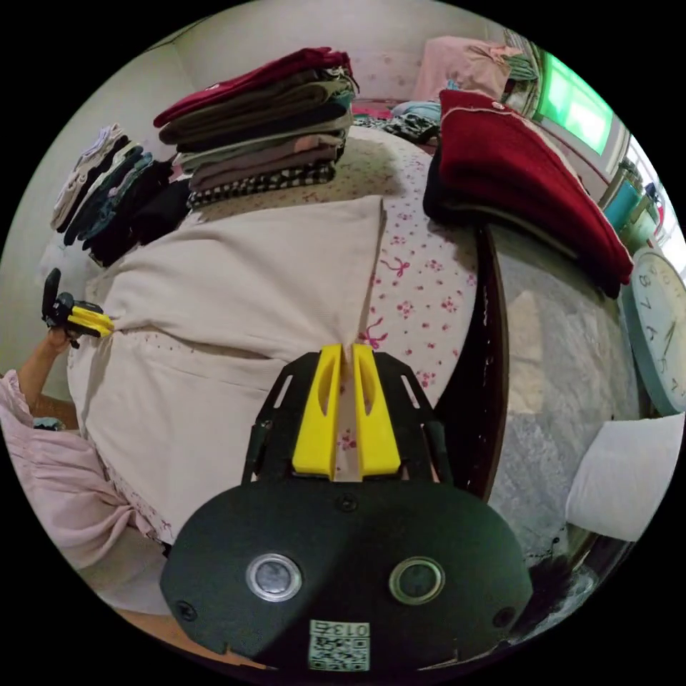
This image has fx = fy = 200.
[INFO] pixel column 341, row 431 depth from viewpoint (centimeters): 21.6
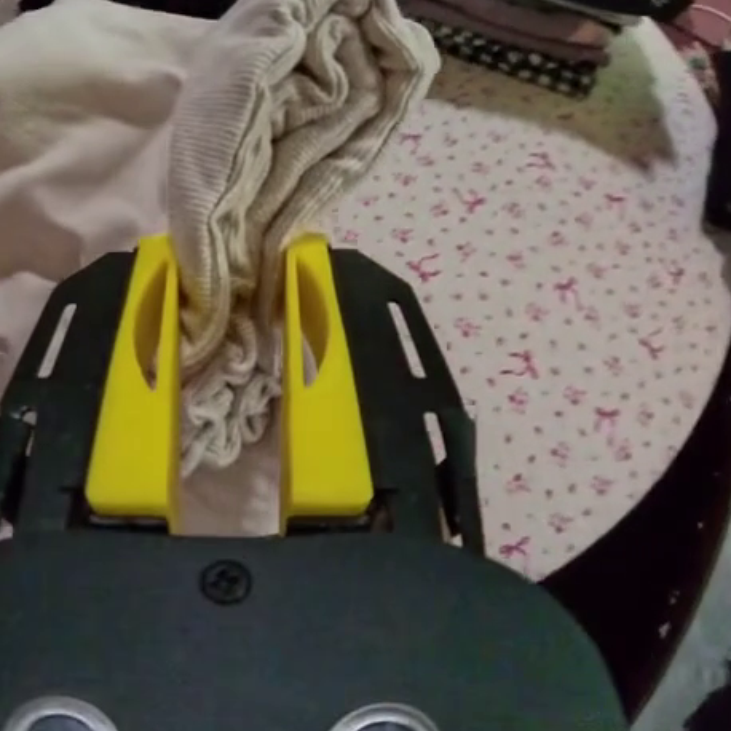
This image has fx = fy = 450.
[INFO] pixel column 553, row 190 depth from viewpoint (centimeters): 55.9
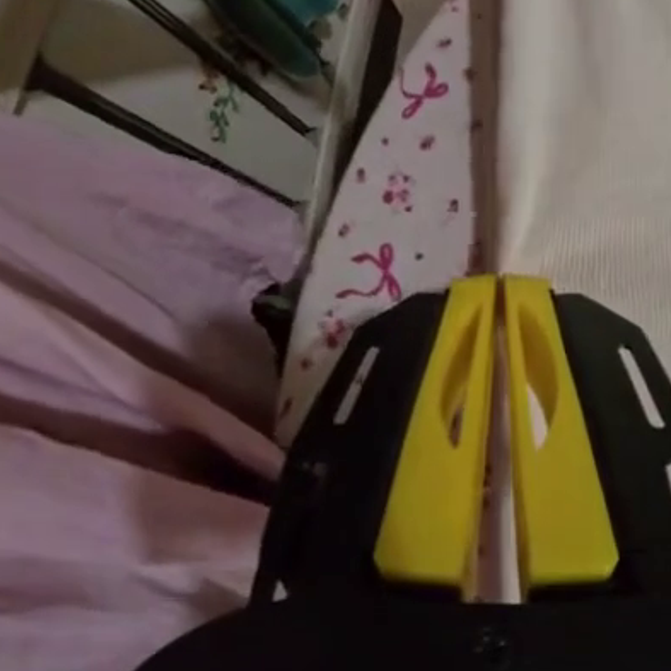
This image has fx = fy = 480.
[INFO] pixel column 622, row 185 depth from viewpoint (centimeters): 18.3
